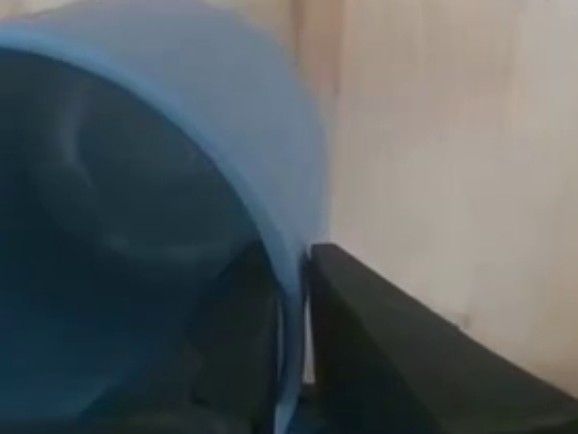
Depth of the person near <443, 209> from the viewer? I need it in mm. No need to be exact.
This image doesn't seem to have a person in it.
Check whether the distance from the camera to the point at <249, 364> is below 30 millimeters.
No
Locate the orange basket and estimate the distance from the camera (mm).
I'd need a view that shows the orange basket, and this one doesn't.
what depth is the small grey-blue mug near <42, 213> at
I need it in mm. No need to be exact.
152 millimeters
